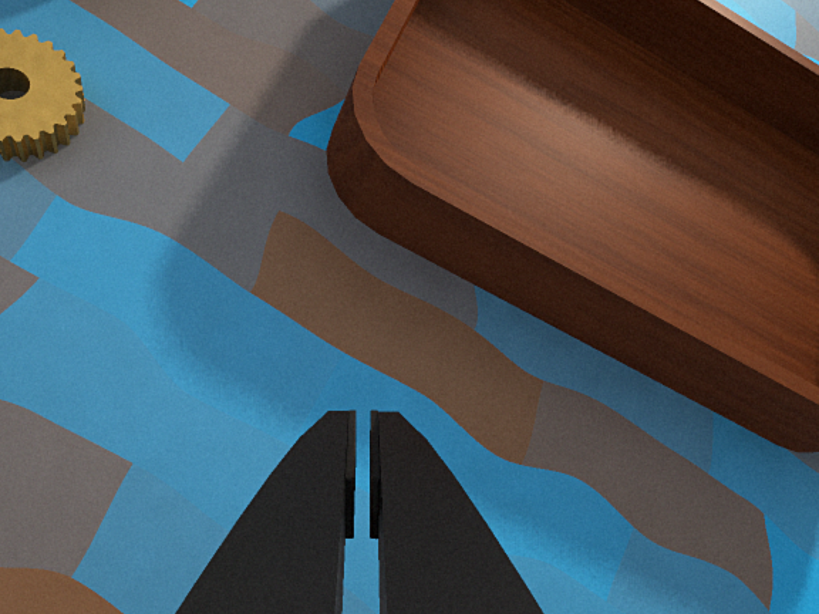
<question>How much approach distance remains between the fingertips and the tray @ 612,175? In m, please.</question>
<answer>0.190 m</answer>
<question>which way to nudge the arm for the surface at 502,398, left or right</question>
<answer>right</answer>
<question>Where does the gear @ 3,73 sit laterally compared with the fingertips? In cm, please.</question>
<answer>left by 12.5 cm</answer>
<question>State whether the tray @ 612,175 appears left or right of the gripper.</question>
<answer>right</answer>
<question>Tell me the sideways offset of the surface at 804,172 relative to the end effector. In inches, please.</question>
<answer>right by 9.3 in</answer>
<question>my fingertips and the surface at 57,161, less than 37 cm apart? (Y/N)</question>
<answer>Y</answer>
